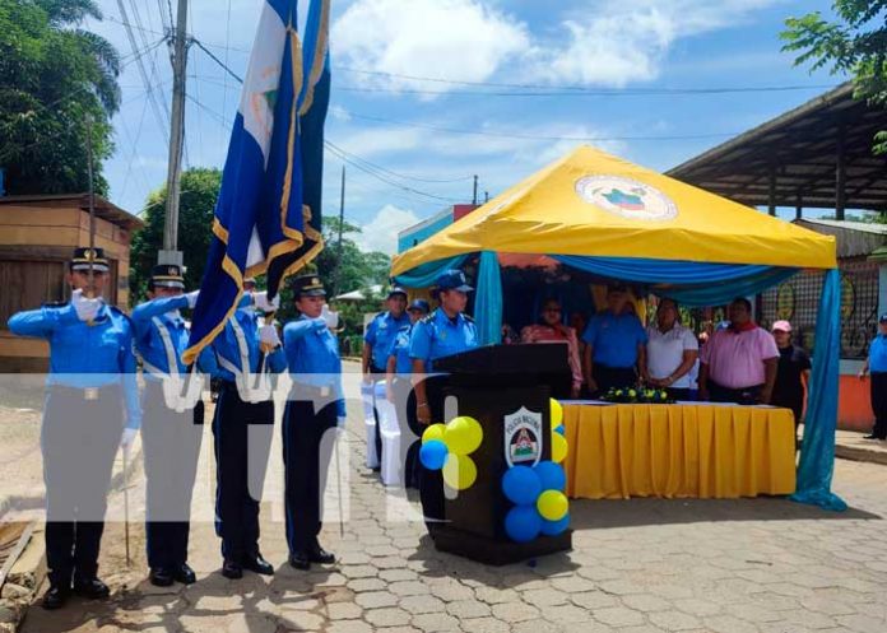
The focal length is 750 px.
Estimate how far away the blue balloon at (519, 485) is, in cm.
461.3
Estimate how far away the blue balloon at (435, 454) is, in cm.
467.2
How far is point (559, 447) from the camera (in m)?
5.117
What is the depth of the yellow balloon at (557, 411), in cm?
518.0
